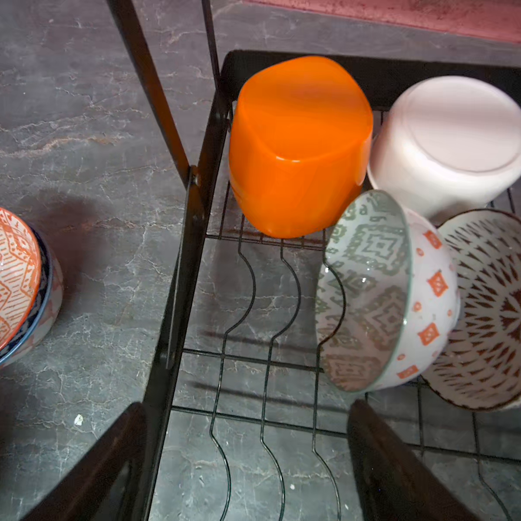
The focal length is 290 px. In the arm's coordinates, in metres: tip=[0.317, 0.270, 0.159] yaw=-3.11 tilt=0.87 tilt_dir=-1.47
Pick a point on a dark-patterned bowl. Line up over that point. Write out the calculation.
Dark-patterned bowl: at (499, 311)
Where the gripper would land: (257, 400)
Gap right in the image ≈ 0.172 m
Gap up in the image ≈ 0.054 m
Image right, in the arm's axes = (cos(yaw), sin(yaw)) = (cos(-3.11), sin(-3.11)) = (-1.000, -0.032)
Image up, in the arm's axes = (-sin(yaw), cos(yaw)) = (0.032, -1.000)
Move = gap right × image right + gap up × image up = 0.172 × (-1.000, -0.032) + 0.054 × (0.032, -1.000) = (-0.170, -0.060) m
Target = tip + move = (0.317, 0.270) + (-0.170, -0.060) = (0.147, 0.210) m
Distance to move = √((-0.170)² + (-0.060)²) = 0.180 m
Already lined up (within 0.02 m)? 0.180 ≥ 0.02, so no
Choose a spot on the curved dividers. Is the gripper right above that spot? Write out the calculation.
Curved dividers: at (299, 295)
Where the gripper would land: (257, 400)
Gap right in the image ≈ 0.039 m
Gap up in the image ≈ 0.078 m
Image right, in the arm's axes = (cos(yaw), sin(yaw)) = (cos(-3.11), sin(-3.11)) = (-1.000, -0.032)
Image up, in the arm's axes = (-sin(yaw), cos(yaw)) = (0.032, -1.000)
Move = gap right × image right + gap up × image up = 0.039 × (-1.000, -0.032) + 0.078 × (0.032, -1.000) = (-0.037, -0.079) m
Target = tip + move = (0.317, 0.270) + (-0.037, -0.079) = (0.280, 0.191) m
Distance to move = √((-0.037)² + (-0.079)²) = 0.087 m
Lined up (within 0.02 m)? 0.087 ≥ 0.02, so no
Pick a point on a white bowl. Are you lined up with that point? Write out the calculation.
White bowl: at (449, 140)
Where the gripper would land: (257, 400)
Gap right in the image ≈ 0.147 m
Gap up in the image ≈ 0.161 m
Image right, in the arm's axes = (cos(yaw), sin(yaw)) = (cos(-3.11), sin(-3.11)) = (-1.000, -0.032)
Image up, in the arm's axes = (-sin(yaw), cos(yaw)) = (0.032, -1.000)
Move = gap right × image right + gap up × image up = 0.147 × (-1.000, -0.032) + 0.161 × (0.032, -1.000) = (-0.142, -0.166) m
Target = tip + move = (0.317, 0.270) + (-0.142, -0.166) = (0.175, 0.104) m
Distance to move = √((-0.142)² + (-0.166)²) = 0.218 m
Lined up (within 0.02 m)? 0.218 ≥ 0.02, so no
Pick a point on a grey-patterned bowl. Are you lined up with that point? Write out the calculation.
Grey-patterned bowl: at (368, 289)
Where the gripper would land: (257, 400)
Gap right in the image ≈ 0.091 m
Gap up in the image ≈ 0.075 m
Image right, in the arm's axes = (cos(yaw), sin(yaw)) = (cos(-3.11), sin(-3.11)) = (-1.000, -0.032)
Image up, in the arm's axes = (-sin(yaw), cos(yaw)) = (0.032, -1.000)
Move = gap right × image right + gap up × image up = 0.091 × (-1.000, -0.032) + 0.075 × (0.032, -1.000) = (-0.089, -0.078) m
Target = tip + move = (0.317, 0.270) + (-0.089, -0.078) = (0.228, 0.192) m
Distance to move = √((-0.089)² + (-0.078)²) = 0.118 m
Lined up (within 0.02 m)? 0.118 ≥ 0.02, so no
